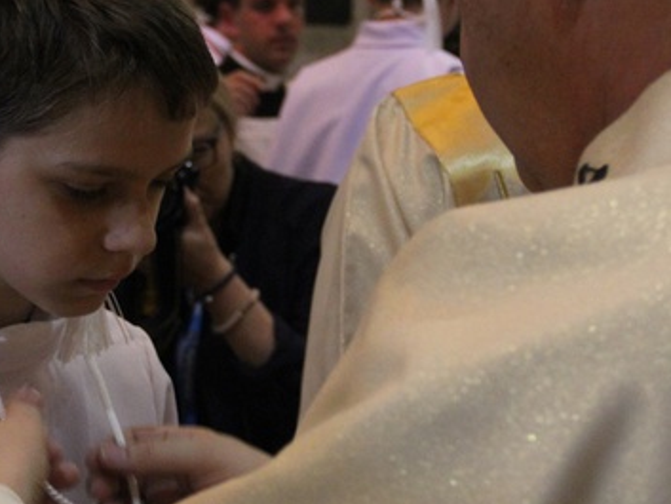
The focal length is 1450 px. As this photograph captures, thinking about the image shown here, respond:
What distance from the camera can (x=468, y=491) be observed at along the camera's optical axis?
80cm

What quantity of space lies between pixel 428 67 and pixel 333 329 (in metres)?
2.60

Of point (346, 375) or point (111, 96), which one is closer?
point (346, 375)

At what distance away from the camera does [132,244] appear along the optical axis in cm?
145

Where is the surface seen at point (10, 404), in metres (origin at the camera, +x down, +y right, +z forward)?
(0.14, -0.30, 1.31)

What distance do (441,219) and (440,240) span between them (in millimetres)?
19

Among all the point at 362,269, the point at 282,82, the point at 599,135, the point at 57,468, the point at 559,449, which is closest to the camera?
the point at 559,449

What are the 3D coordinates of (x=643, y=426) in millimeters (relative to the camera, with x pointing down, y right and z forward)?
(94, 165, 790)

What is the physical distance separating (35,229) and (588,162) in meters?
0.65

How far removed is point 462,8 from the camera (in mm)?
1171

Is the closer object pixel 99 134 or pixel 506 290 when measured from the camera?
pixel 506 290

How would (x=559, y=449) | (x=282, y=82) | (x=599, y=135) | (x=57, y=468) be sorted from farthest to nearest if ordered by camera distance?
1. (x=282, y=82)
2. (x=57, y=468)
3. (x=599, y=135)
4. (x=559, y=449)

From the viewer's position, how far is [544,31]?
109 cm

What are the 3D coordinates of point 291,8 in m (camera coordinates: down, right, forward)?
(-0.80, -0.14, 4.74)

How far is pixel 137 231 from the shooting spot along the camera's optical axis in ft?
4.79

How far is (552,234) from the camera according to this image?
86 centimetres

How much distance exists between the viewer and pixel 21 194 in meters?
1.46

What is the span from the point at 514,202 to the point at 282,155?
3431 mm

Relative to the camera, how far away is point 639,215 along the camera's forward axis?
850 mm

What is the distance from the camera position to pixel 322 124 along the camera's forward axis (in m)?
4.21

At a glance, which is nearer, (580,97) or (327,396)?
(327,396)

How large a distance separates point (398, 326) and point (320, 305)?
84 centimetres

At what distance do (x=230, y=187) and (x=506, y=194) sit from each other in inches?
56.1
